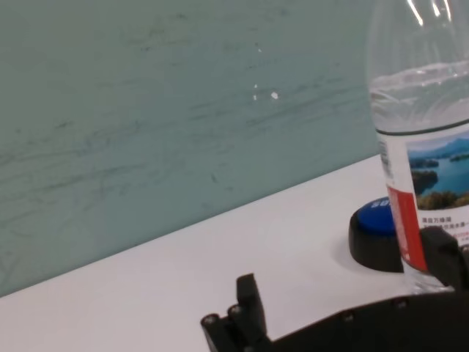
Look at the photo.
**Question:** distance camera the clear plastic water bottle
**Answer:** about 234 mm

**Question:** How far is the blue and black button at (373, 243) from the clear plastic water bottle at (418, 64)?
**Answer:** about 157 mm

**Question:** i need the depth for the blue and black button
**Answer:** about 345 mm

